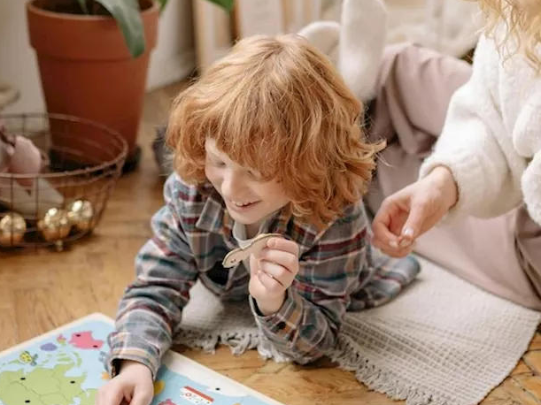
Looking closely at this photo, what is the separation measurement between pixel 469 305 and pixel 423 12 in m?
1.40

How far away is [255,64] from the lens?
1.07 metres

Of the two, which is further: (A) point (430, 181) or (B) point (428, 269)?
(B) point (428, 269)

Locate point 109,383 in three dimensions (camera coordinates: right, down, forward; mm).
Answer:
(-171, 192, 1107)

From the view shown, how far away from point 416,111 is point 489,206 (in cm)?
31

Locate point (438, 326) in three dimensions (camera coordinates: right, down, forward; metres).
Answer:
(0.22, 0.16, 1.33)

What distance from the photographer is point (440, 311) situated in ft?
4.47

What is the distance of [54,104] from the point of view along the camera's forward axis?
1.78 m

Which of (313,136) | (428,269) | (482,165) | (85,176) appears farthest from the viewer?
(85,176)

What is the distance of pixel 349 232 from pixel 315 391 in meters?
0.19

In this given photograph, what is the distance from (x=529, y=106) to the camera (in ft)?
3.82

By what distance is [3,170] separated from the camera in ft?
5.10

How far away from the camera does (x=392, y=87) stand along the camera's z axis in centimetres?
160

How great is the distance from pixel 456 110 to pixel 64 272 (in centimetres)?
59

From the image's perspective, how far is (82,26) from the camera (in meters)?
1.68

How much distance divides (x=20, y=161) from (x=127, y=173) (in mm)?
283

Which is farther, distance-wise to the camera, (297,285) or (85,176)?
(85,176)

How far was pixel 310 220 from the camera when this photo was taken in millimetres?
1166

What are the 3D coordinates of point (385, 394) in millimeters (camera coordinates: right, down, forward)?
(133, 222, 1192)

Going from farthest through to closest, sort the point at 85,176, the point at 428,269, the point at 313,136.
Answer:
the point at 85,176
the point at 428,269
the point at 313,136

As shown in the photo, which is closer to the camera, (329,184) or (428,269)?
(329,184)

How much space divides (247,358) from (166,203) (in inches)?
8.3

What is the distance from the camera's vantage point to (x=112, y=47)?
67.2 inches
